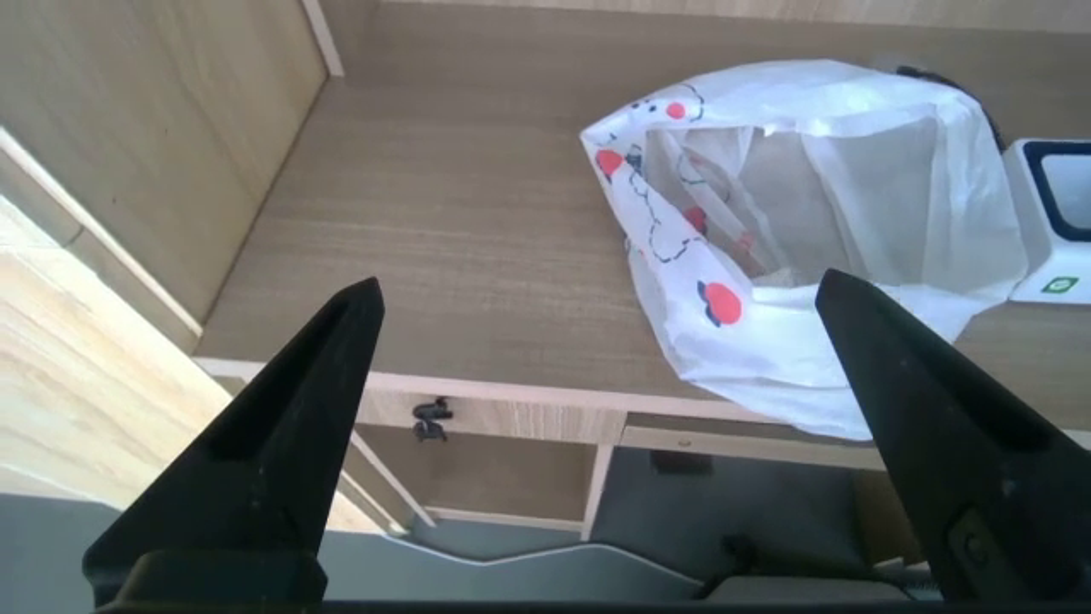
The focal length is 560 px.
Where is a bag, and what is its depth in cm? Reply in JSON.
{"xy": [790, 169], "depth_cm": 47.9}
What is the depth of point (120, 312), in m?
0.353
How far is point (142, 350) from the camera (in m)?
0.396
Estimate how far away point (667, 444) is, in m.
0.488
